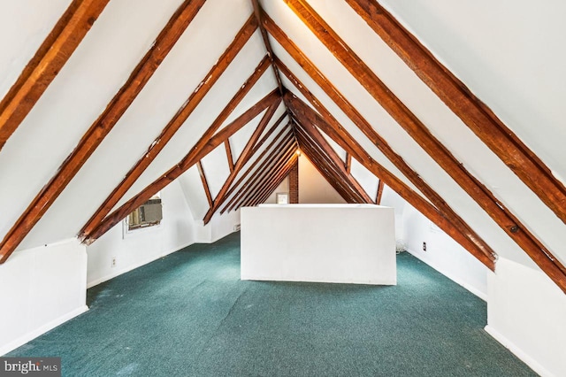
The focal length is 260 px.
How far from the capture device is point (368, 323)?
115 inches

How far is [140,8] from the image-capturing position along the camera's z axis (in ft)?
5.19

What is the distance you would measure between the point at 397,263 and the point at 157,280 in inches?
179

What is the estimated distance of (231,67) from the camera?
9.12 feet

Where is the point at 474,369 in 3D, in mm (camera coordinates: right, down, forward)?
(1606, 1517, 2160)

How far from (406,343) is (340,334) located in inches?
24.6

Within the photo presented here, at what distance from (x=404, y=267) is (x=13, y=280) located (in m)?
5.60

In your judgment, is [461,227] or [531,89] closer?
[531,89]

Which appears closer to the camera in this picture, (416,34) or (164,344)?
(416,34)

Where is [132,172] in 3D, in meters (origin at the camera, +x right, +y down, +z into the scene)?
(-1.65, -0.18, 2.83)

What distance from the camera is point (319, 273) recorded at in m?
4.29

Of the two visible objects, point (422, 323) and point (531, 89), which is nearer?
point (531, 89)

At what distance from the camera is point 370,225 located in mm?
4191

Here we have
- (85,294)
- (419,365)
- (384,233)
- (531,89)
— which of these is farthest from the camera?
(384,233)

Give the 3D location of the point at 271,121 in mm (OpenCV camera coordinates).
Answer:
(-217, -1309, 5051)

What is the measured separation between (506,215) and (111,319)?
13.1 ft

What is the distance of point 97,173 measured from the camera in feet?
8.07

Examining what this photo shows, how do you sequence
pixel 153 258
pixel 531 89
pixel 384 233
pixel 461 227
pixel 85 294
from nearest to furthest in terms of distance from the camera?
pixel 531 89 → pixel 461 227 → pixel 85 294 → pixel 384 233 → pixel 153 258

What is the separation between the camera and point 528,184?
4.29ft

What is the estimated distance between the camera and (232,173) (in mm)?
5145

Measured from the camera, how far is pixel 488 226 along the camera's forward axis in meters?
2.21

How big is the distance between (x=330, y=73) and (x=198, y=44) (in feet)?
3.83

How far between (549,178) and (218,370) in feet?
8.42
